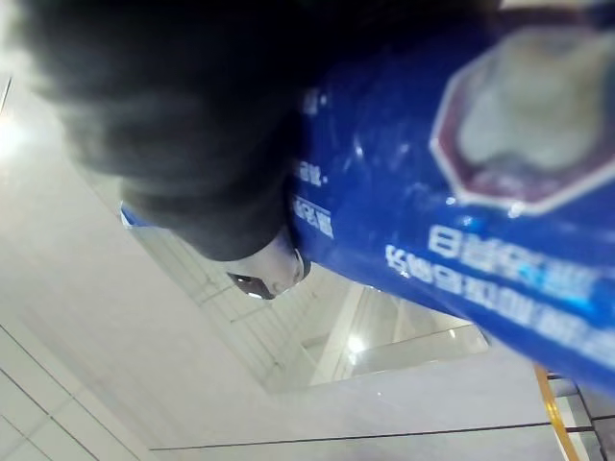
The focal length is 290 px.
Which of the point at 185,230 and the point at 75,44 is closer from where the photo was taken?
the point at 75,44

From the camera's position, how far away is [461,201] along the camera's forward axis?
5.7 cm

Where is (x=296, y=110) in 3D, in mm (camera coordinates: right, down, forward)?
(-1, -30, 67)

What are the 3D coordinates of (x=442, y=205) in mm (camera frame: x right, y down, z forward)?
(29, -7, 59)

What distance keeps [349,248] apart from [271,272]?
2.8 centimetres

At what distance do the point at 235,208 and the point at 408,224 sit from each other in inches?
1.60

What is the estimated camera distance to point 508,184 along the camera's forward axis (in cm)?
5.1

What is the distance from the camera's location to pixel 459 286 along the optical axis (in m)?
0.06

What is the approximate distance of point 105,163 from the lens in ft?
0.22

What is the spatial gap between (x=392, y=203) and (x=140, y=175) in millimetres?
57

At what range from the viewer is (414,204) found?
63mm

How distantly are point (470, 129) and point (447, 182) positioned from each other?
0.01 meters

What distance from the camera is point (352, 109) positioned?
0.06 metres

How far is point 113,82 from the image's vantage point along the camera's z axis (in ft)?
0.17

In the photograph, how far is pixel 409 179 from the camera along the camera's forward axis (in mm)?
62

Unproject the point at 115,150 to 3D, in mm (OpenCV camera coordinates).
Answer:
(-39, -19, 62)

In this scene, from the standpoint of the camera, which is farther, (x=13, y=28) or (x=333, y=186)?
(x=333, y=186)

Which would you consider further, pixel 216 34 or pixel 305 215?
pixel 305 215

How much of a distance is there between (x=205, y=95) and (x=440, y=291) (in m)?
0.06

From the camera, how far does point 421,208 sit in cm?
6.2

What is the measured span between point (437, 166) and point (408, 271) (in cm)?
2.4
